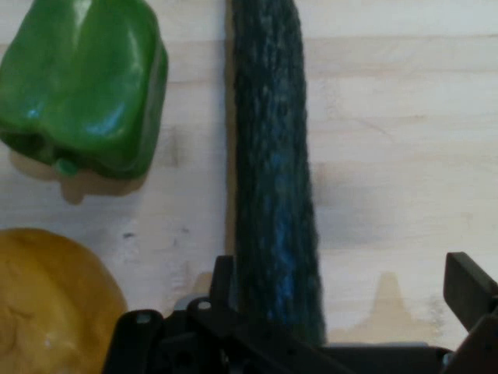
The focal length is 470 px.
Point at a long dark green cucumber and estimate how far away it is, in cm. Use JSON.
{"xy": [275, 235], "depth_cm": 20.3}
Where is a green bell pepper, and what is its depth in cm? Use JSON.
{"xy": [83, 69], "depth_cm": 18.7}
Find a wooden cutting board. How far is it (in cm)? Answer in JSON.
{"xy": [401, 72], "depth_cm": 26.6}
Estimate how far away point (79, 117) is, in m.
0.184
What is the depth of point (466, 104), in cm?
26.4
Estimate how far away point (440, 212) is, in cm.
25.0
